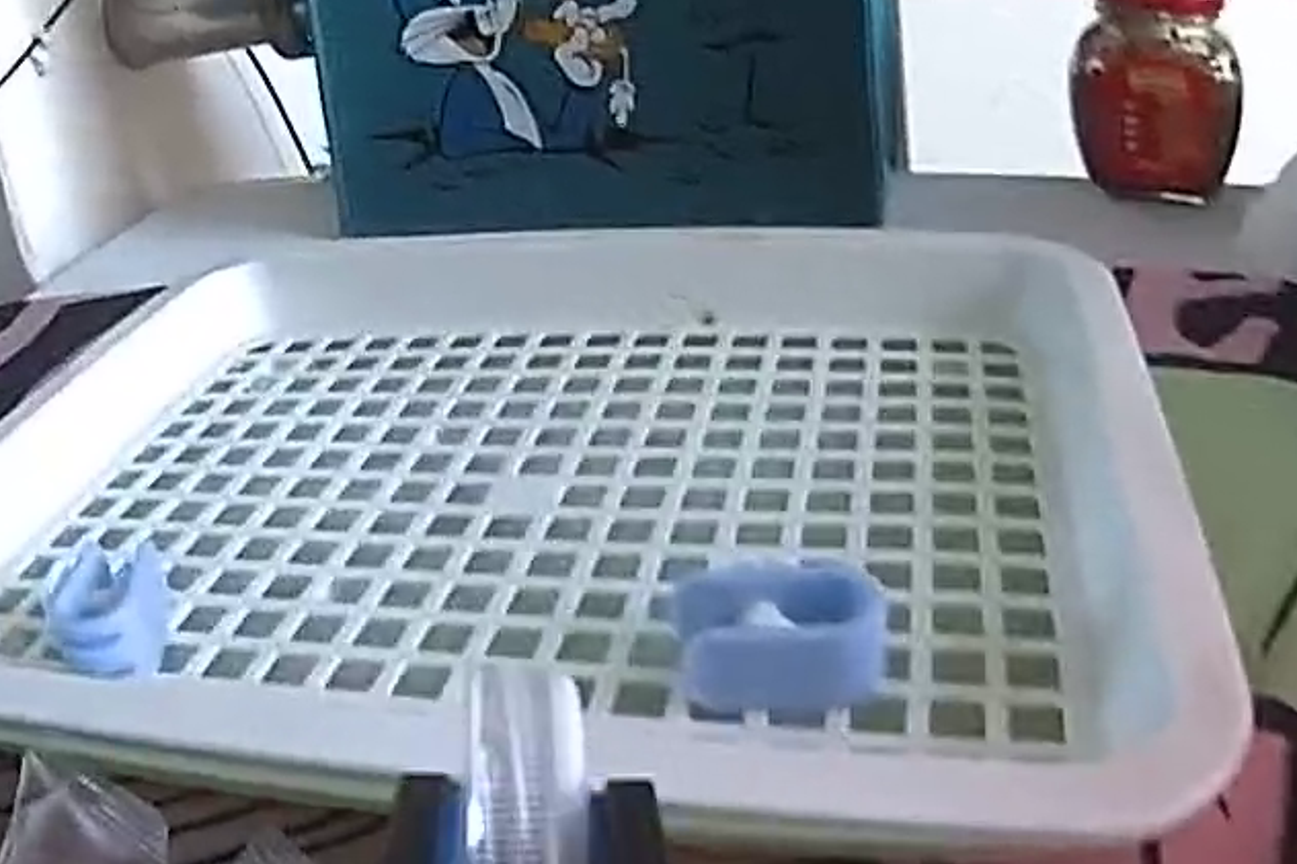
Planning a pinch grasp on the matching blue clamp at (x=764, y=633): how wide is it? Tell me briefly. Roughly 1.5 inches.
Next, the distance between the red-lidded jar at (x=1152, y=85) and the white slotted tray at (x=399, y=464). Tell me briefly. ~14.7 inches
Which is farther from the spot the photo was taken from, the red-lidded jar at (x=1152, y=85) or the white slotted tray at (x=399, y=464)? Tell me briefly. Looks like the red-lidded jar.
